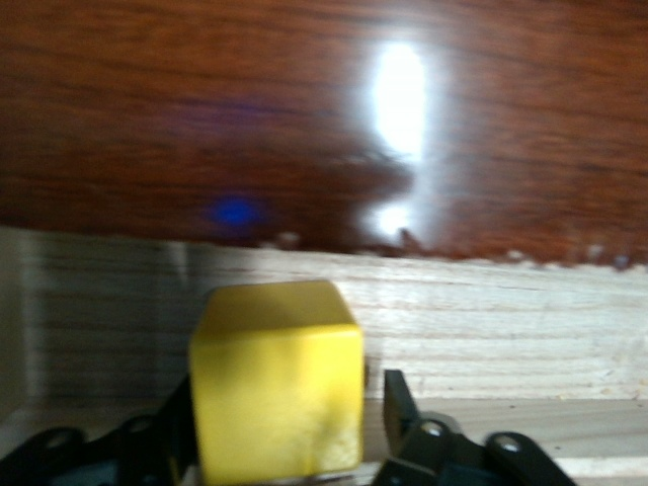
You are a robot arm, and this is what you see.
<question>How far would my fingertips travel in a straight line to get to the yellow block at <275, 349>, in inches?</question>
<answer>2.5 inches</answer>
